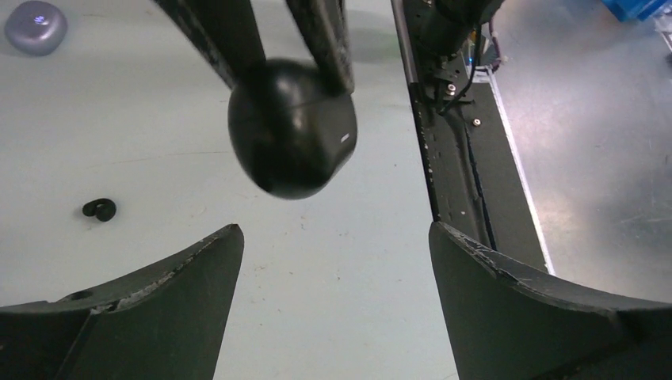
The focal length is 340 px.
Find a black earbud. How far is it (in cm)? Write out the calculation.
Position in the image: (101, 207)
Edge pixels: (86, 203), (115, 213)
Span in the image = √((115 − 86)² + (213 − 203)²) = 31 px
Physical span ≈ 2.8 cm
Depth = focal length × physical span / span in the image = 340 × 2.8 / 31 = 30.7 cm
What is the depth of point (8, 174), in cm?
31.8
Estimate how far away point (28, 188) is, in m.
0.316
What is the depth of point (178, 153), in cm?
35.7
